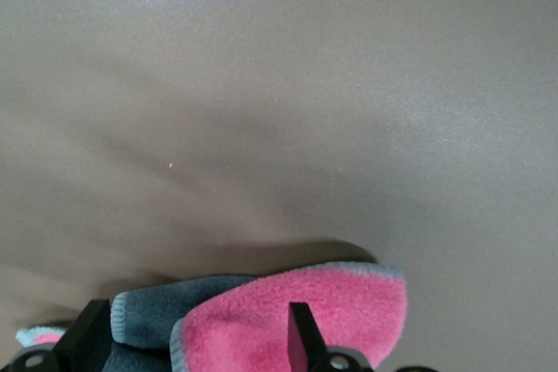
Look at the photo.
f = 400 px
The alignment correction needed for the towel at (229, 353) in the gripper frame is 1.1 centimetres right and 1.3 centimetres down.
